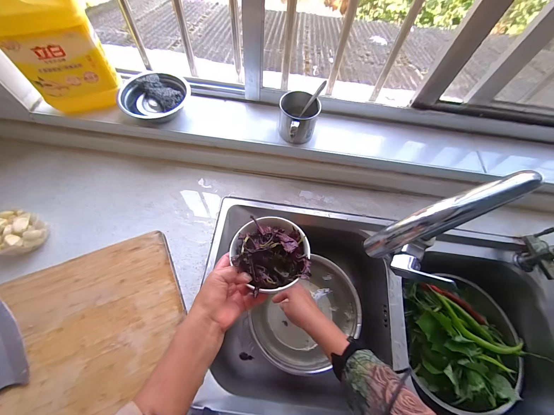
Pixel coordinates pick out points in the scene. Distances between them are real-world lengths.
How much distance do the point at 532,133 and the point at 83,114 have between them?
41.74 inches

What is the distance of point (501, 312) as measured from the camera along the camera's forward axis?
609mm

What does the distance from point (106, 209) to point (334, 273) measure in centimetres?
54.3

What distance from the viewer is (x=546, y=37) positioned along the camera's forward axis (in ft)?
1.43

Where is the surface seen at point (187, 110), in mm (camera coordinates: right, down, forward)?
(-206, -223, 580)

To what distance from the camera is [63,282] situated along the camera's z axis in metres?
0.46

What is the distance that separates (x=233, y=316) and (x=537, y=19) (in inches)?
27.22

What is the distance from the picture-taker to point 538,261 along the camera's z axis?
0.55 metres

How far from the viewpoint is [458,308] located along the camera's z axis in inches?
22.36

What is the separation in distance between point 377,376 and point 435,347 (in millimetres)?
277

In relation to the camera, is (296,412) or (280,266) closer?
(280,266)

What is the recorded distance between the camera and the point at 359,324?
572mm

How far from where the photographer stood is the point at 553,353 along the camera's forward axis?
53.0cm

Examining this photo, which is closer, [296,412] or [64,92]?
[296,412]

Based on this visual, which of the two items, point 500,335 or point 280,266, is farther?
point 500,335

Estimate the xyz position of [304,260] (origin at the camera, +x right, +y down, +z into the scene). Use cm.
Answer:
(4.0, 7.9, 37.5)

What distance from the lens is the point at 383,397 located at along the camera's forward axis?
0.33 metres

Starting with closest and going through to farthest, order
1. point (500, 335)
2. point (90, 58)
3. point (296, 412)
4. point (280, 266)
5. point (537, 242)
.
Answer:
point (280, 266) → point (296, 412) → point (90, 58) → point (537, 242) → point (500, 335)

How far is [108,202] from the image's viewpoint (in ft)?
1.82

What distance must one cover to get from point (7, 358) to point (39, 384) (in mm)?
67

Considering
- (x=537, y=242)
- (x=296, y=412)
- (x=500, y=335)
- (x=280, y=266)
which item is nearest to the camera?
(x=280, y=266)

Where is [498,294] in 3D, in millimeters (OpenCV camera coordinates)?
(545, 214, 624)

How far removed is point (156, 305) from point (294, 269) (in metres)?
0.26
